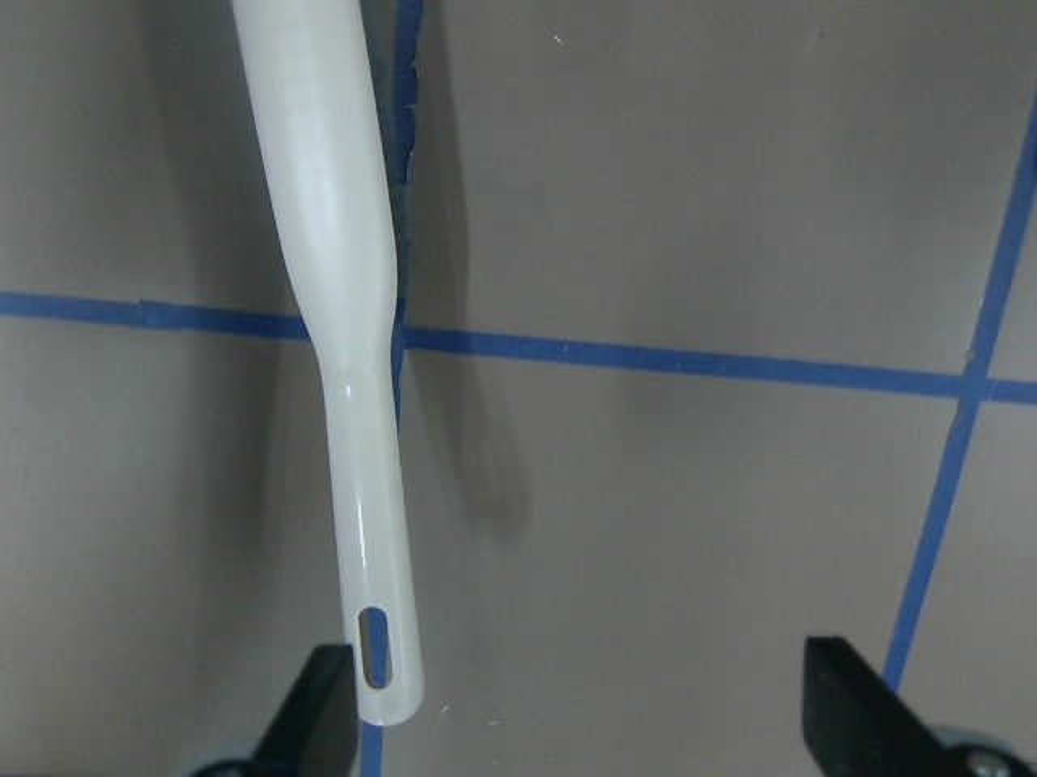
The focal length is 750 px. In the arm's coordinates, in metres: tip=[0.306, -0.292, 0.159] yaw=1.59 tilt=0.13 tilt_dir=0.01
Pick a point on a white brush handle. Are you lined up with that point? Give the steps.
White brush handle: at (303, 49)
Where the gripper would land: (551, 440)
Gap right in the image ~ -0.074 m
Gap up in the image ~ 0.143 m
Image right, in the arm's axes = (cos(yaw), sin(yaw)) = (cos(1.59), sin(1.59)) = (-0.019, 1.000)
Image up, in the arm's axes = (-sin(yaw), cos(yaw)) = (-1.000, -0.019)
Move = gap right * image right + gap up * image up = -0.074 * (-0.019, 1.000) + 0.143 * (-1.000, -0.019) = (-0.142, -0.077) m
Goal = tip + move = (0.306, -0.292) + (-0.142, -0.077) = (0.164, -0.369) m
Distance to move = sqrt((-0.142)**2 + (-0.077)**2) = 0.162 m
Lined up (within 0.02 m)? 0.162 >= 0.02, so no
